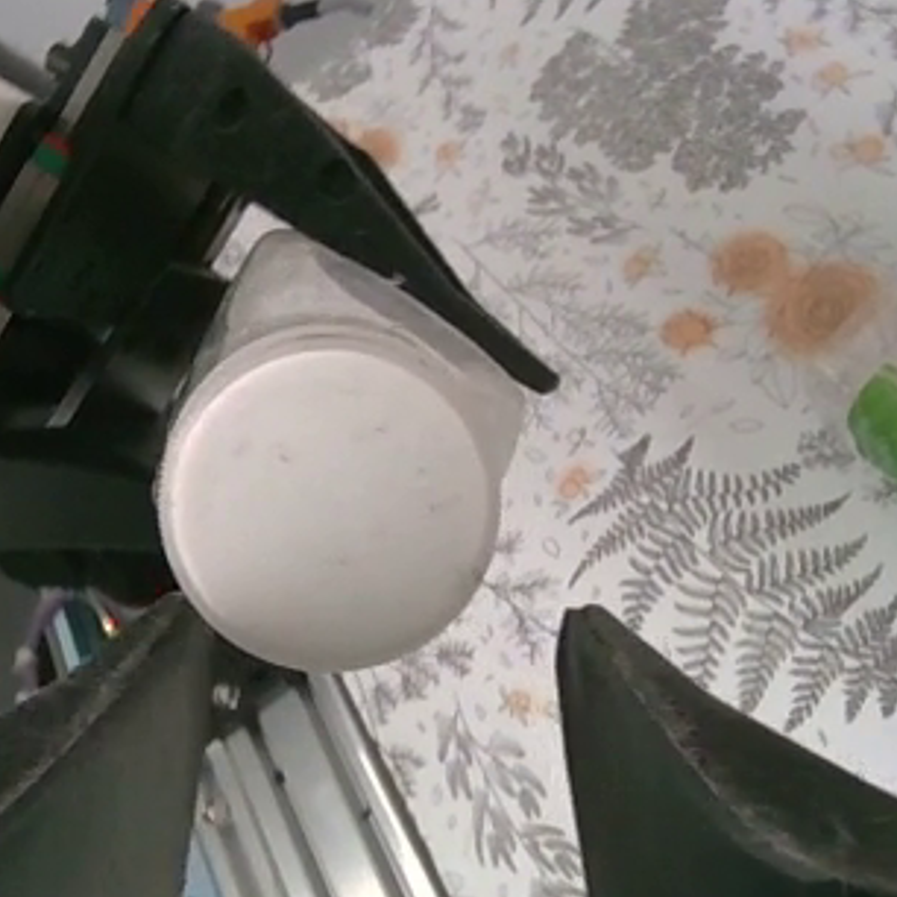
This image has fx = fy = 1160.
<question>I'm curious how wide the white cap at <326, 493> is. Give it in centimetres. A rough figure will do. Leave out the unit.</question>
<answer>4</answer>
